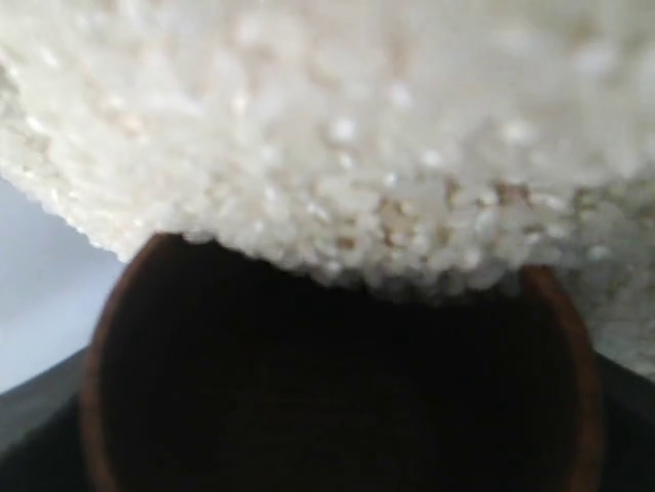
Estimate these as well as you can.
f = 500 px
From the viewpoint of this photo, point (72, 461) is 2.7 inches away.
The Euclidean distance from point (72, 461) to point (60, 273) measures 20.7 inches.
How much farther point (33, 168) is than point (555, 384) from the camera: 1.3 inches.
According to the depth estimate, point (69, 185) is 4.2 inches from the camera.
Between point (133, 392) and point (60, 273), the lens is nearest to point (133, 392).
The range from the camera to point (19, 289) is 20.3 inches.
